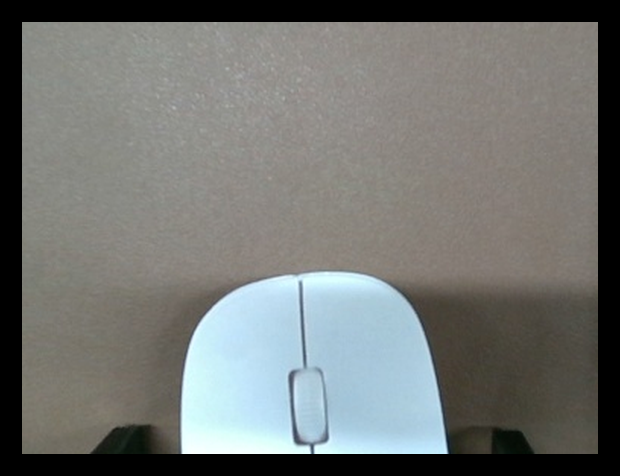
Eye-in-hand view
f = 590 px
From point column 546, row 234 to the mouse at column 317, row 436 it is 7.0 centimetres.
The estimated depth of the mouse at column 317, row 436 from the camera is 13.1 centimetres.
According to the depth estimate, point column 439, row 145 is 13.6 centimetres from the camera.
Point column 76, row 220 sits 14.4 centimetres from the camera.
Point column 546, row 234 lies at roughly 13.5 centimetres from the camera.
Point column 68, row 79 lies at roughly 14.2 centimetres from the camera.
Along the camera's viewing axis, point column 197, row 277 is 14.3 centimetres out.
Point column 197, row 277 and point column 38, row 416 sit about 5.2 centimetres from each other.
